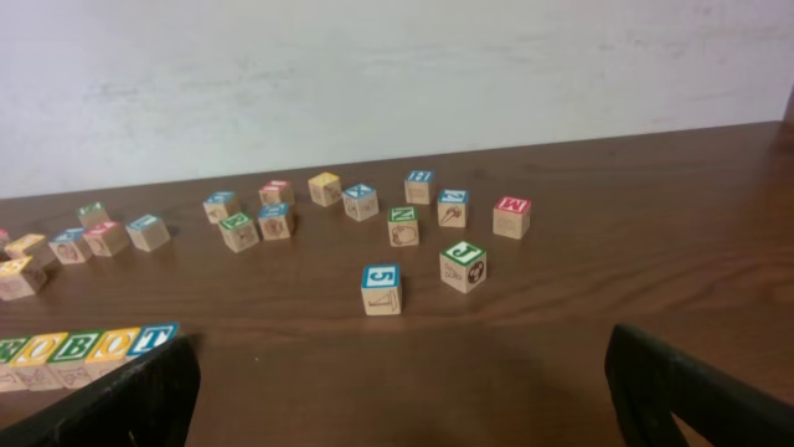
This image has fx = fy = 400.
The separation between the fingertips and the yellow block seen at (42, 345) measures 349 mm.
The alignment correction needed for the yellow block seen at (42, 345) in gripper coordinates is 271 mm left and 144 mm down.
